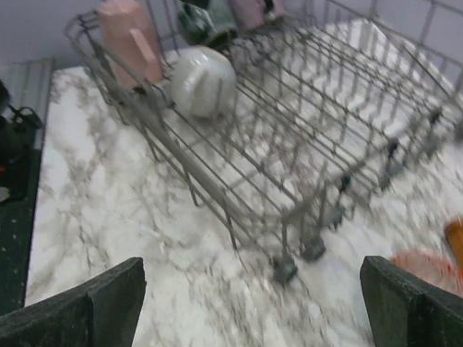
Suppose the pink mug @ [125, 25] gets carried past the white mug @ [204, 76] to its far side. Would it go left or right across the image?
right
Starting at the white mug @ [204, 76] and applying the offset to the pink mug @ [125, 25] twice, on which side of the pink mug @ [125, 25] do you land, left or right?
left
